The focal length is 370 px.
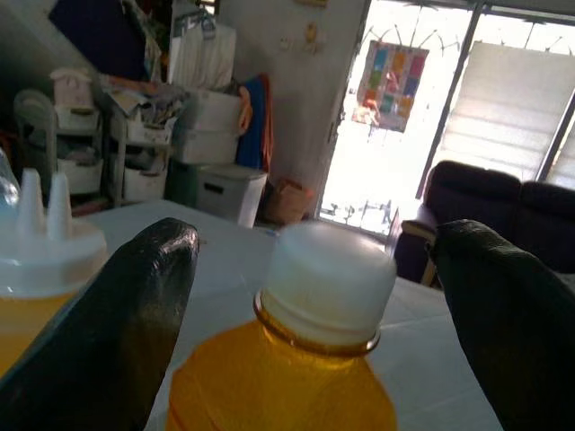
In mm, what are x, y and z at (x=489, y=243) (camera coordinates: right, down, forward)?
(45, 7, 80)

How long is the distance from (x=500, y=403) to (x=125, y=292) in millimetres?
77

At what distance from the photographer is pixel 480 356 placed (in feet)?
0.26

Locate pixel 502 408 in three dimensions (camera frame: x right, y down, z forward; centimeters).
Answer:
(4.5, 4.1, 7.4)

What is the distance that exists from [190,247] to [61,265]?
0.175 ft

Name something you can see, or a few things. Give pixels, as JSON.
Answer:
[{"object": "white cap", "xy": [327, 279]}]

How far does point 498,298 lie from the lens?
0.07 m

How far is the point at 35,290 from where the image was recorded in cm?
10.9

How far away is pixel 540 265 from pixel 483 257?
0.034ft

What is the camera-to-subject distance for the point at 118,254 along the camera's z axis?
0.07 metres

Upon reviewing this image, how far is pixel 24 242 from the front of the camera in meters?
0.11

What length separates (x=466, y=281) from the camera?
0.08 metres

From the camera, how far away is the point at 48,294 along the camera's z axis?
111 millimetres

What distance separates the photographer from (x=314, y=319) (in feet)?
0.28
